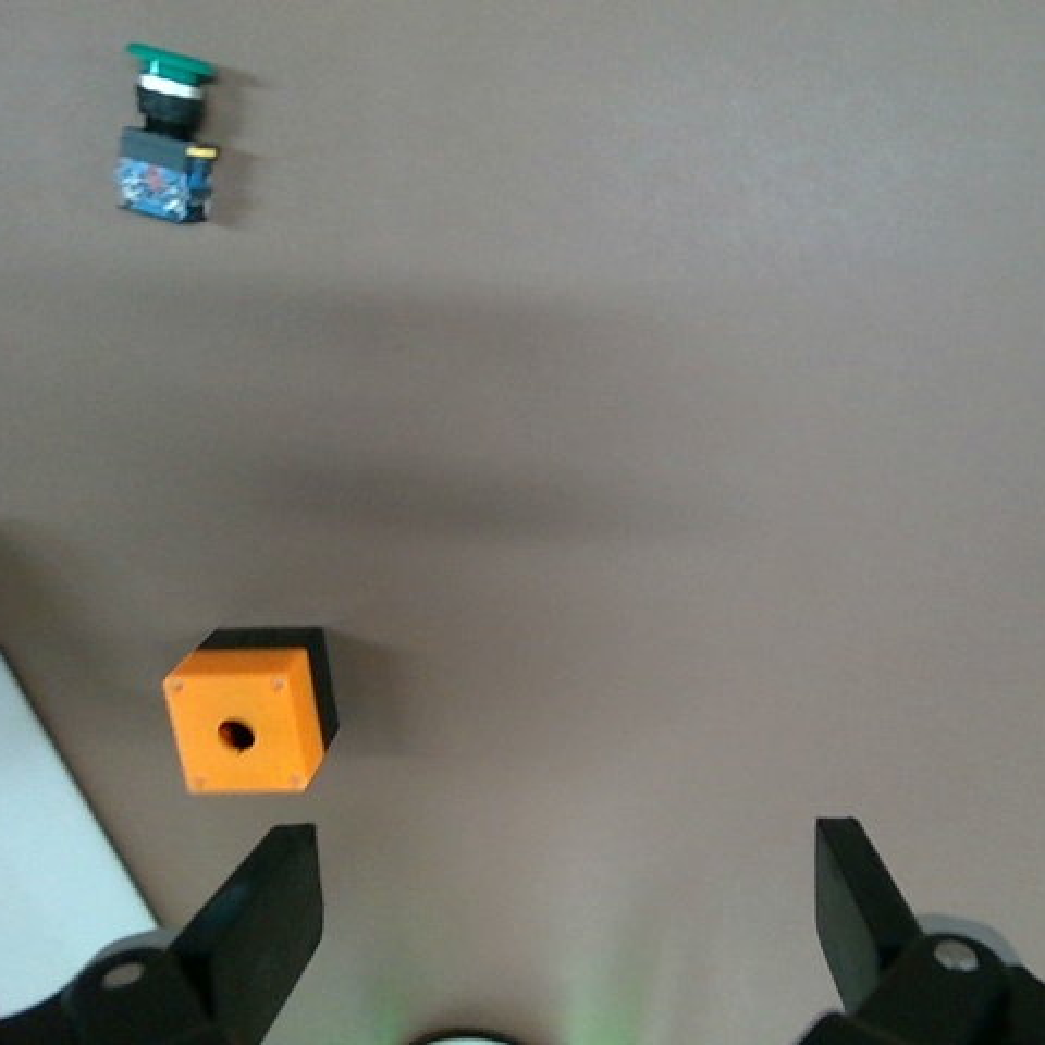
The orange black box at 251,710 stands 6.2 cm high.
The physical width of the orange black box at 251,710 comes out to 9.6 cm.
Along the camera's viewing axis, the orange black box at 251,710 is 48.1 cm out.
